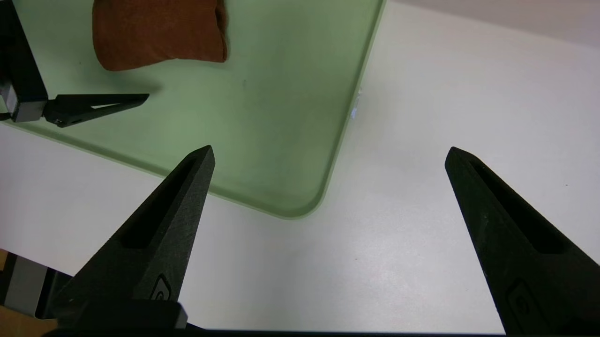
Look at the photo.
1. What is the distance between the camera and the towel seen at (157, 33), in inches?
about 10.1 inches
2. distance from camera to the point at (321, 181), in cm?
about 29.7 centimetres
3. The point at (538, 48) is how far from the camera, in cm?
about 27.2 centimetres
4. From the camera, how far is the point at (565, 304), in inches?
about 2.4 inches
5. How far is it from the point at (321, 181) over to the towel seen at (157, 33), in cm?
about 19.4 centimetres
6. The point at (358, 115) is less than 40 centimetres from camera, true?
yep
